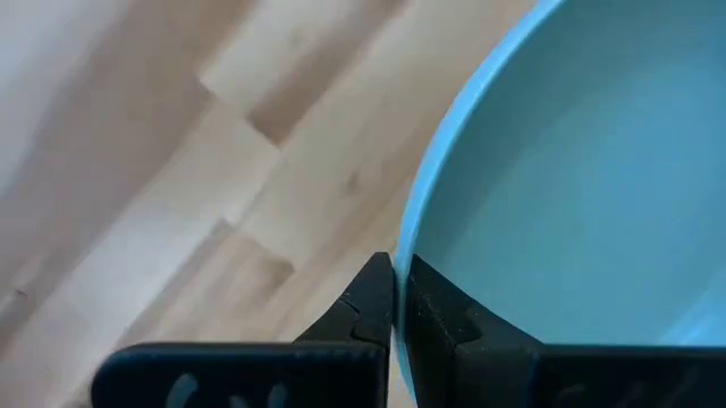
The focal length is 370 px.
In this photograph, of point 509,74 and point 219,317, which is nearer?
point 509,74

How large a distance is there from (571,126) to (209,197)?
0.143 m

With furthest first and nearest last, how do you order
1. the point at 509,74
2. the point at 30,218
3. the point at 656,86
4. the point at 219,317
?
the point at 219,317, the point at 30,218, the point at 656,86, the point at 509,74

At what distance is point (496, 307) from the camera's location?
0.127 m

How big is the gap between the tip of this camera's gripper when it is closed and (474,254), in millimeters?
27

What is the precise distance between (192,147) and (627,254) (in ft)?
0.601

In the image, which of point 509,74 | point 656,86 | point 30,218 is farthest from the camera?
point 30,218

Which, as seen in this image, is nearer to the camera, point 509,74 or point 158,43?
point 509,74

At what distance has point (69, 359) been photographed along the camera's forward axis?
0.520 feet

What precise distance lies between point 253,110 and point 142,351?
14.0 centimetres

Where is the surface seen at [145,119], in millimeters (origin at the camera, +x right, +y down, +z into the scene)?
(-89, -35, 147)

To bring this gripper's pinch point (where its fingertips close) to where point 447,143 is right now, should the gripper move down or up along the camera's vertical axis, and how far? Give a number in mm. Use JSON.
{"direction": "up", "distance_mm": 34}

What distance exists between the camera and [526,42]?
0.090m

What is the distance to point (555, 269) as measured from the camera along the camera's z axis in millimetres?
134

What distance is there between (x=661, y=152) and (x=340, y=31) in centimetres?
13.5

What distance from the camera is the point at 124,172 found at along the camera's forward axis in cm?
14.9

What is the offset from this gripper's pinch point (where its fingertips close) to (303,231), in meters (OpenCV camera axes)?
(-0.041, -0.007, 0.071)

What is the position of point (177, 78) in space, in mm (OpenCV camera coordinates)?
(-76, -52, 148)

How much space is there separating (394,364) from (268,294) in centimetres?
8.9

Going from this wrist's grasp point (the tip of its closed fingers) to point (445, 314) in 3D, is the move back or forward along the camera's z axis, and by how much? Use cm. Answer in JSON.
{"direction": "back", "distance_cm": 4.1}

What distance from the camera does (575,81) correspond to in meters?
0.106

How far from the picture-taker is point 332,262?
0.622 ft

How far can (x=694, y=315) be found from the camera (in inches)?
6.48

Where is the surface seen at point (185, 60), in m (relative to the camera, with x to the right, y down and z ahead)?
(-0.073, -0.059, 0.147)

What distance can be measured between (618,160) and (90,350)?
226 mm

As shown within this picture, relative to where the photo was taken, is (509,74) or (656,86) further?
(656,86)

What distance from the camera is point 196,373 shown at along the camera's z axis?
0.035 m
